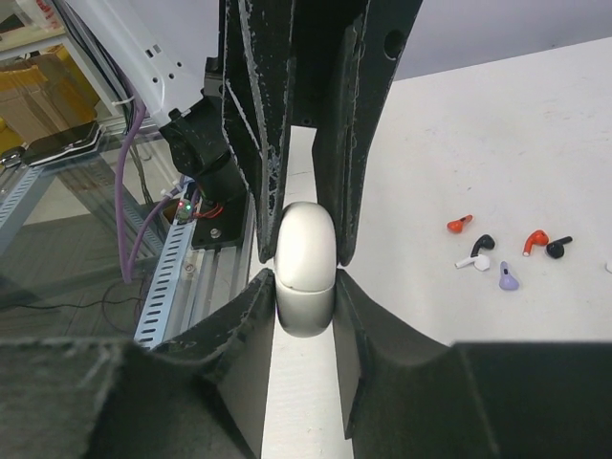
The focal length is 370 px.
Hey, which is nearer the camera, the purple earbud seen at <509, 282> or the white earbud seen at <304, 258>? the white earbud
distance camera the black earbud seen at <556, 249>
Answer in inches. 14.2 inches
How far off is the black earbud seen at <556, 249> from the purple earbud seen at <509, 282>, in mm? 62 millimeters
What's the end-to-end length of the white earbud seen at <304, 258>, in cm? 4.7 centimeters
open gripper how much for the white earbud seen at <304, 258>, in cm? 2.0 centimeters
